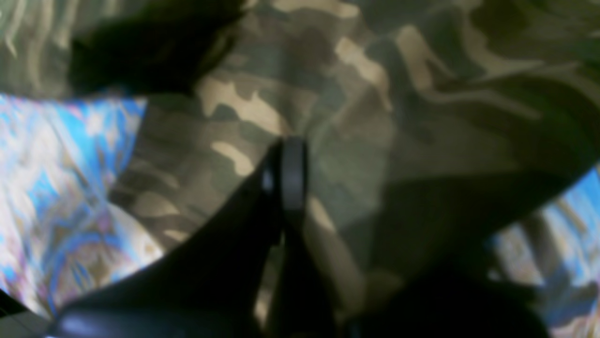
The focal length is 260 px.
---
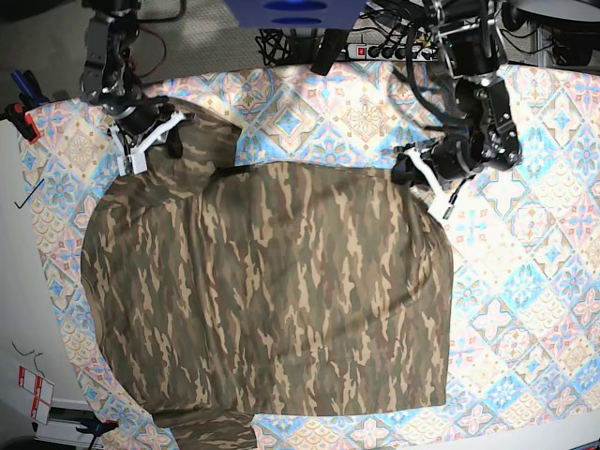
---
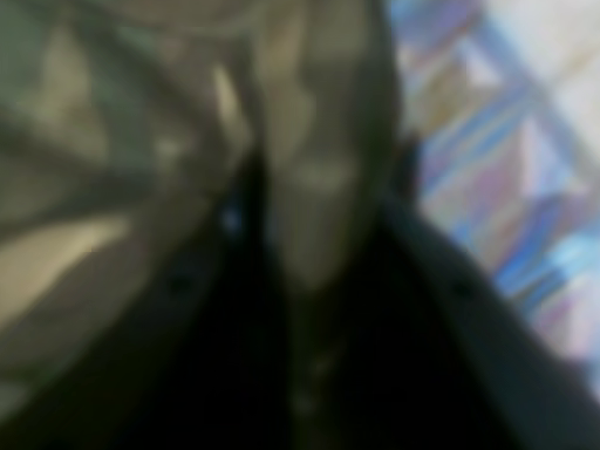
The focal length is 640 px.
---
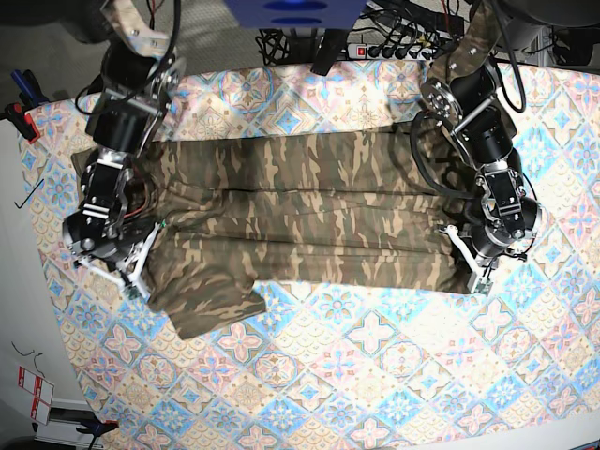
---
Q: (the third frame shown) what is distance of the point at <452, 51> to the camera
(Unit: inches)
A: 7.2 in
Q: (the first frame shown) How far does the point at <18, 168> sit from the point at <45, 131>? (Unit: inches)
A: 1.4 in
